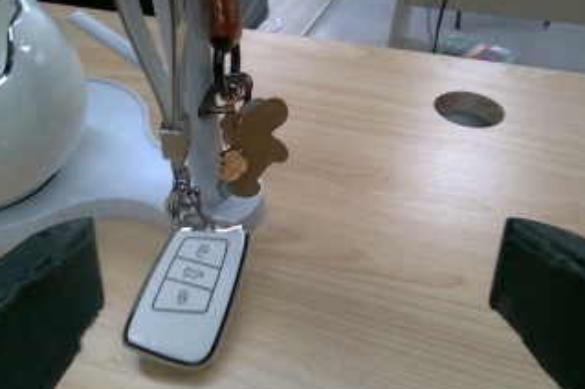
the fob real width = 3.8 centimetres
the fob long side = 5.9 centimetres
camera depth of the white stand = 23.4 centimetres
